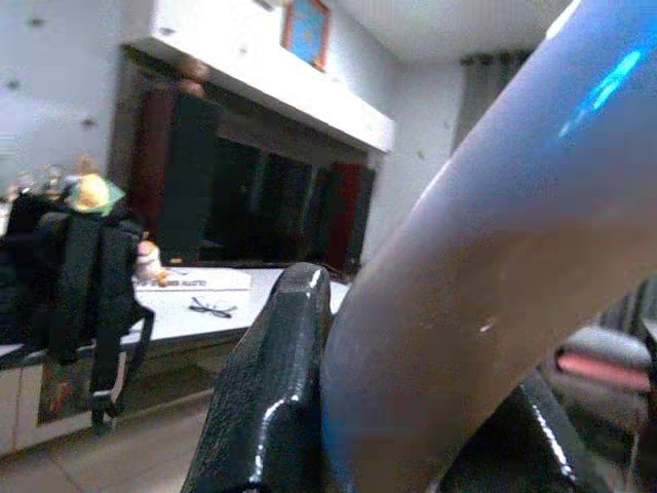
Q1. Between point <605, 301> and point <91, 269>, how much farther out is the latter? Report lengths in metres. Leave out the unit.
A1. 0.641

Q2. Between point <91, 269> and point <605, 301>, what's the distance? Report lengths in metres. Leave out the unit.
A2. 0.784

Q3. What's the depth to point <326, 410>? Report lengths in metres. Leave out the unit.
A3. 0.062

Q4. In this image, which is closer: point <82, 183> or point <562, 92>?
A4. point <562, 92>

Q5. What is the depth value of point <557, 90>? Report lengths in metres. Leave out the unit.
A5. 0.066

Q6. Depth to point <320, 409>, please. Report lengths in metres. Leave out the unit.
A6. 0.062

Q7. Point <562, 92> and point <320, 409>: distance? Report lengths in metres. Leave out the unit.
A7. 0.062

